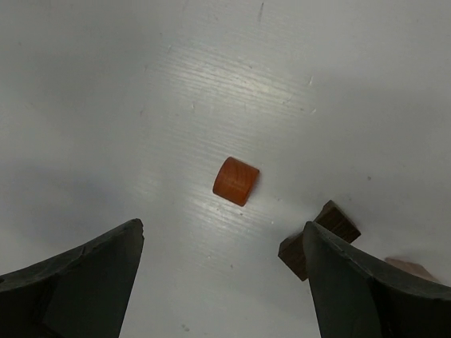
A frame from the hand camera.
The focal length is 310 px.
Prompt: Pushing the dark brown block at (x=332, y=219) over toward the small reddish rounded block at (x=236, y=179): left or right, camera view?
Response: Left

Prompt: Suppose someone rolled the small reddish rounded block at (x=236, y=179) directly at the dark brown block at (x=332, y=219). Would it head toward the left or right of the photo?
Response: Right

